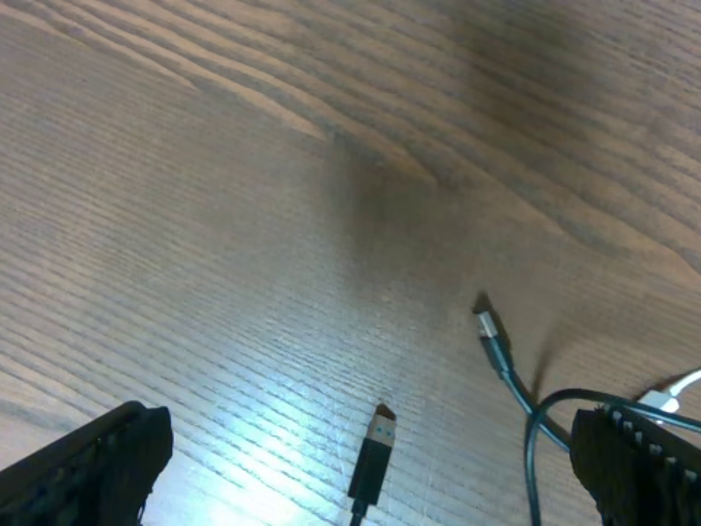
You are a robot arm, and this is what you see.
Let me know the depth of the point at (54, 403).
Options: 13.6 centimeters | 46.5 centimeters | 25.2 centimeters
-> 25.2 centimeters
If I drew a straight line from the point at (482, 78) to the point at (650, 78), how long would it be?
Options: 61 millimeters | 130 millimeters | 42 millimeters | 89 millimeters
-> 89 millimeters
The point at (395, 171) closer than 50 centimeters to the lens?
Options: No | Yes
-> Yes
